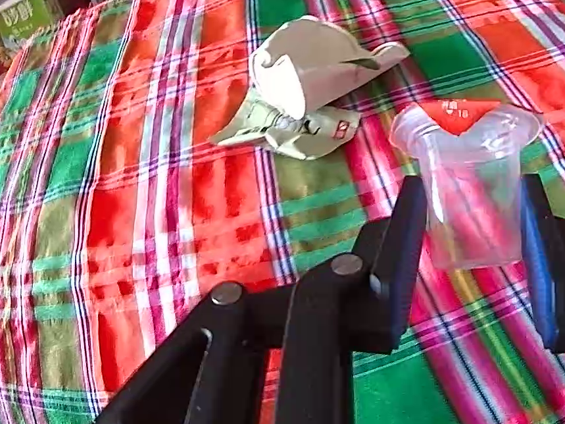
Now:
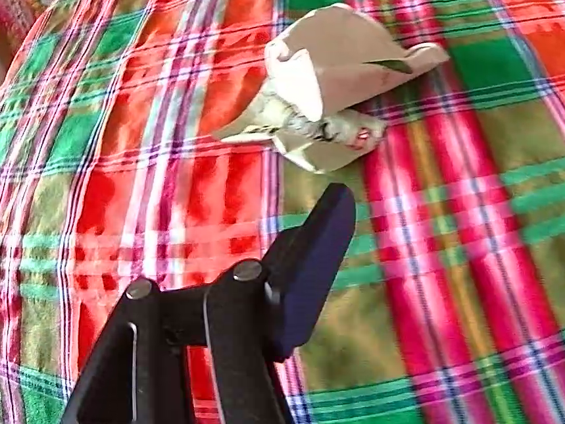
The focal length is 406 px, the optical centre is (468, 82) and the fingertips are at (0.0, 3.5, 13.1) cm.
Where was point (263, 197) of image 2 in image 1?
[260, 189]
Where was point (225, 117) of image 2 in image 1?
[216, 125]
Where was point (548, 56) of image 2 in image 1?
[497, 45]
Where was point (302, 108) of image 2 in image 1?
[285, 109]
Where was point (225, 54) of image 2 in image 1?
[207, 71]
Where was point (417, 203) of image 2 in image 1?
[397, 178]
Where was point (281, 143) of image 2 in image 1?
[272, 140]
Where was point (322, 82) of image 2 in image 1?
[304, 82]
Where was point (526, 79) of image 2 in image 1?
[480, 66]
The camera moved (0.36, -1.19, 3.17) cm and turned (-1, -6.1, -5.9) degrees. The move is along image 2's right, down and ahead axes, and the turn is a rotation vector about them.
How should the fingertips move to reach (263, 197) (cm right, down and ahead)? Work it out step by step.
Match in image 1: (260, 189)
Lens distortion: large, but it mostly cancels out here
Corrected for the turn = (260, 189) rotated by (1, 6.1, 5.9) degrees = (304, 158)
Parallax in x = 304 - 263 = 41 px
Pixels from centre = 304 - 468 = -164 px
Depth = (focal length · move right - pixels from centre · move ahead) / parallax = (406 · 0.36 - (-164) · 3.17) / 41 = (146.16 - (-519.88)) / 41 = 666.04 / 41 = 16.2 cm
Right of the camera ≈ -9.3 cm
Down from the camera ≈ 5.2 cm
From the fingertips = (right, down, depth) - fingertips = (-9.3, 5.2, 16.2) - (0.0, 3.5, 13.1) = (-9.3, 1.7, 3.1) cm
Is that point where the fingertips would close? no
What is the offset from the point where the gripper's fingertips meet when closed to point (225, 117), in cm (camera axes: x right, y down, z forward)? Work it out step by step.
Match in image 1: (216, 125)
Lens distortion: too large to triangulate
Depth by eye ≈ 19.9 cm
Right of the camera ≈ -13.7 cm
Down from the camera ≈ 2.0 cm
From the fingertips = (right, down, depth) - fingertips = (-13.7, 2.0, 19.9) - (0.0, 3.5, 13.1) = (-13.7, -1.5, 6.8) cm
Is that point where the fingertips would close? no
